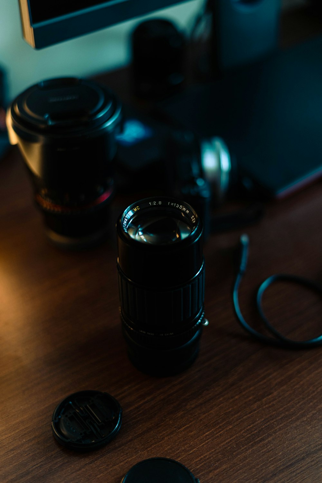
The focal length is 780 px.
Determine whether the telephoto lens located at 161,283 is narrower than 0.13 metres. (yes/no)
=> Yes.
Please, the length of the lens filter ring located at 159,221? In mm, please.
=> 56 millimetres.
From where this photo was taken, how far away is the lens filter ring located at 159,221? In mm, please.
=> 570 millimetres.
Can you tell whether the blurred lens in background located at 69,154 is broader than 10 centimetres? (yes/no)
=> No.
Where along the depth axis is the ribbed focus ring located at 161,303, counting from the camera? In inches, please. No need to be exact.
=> 22 inches.
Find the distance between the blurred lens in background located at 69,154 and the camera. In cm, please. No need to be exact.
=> 65 centimetres.
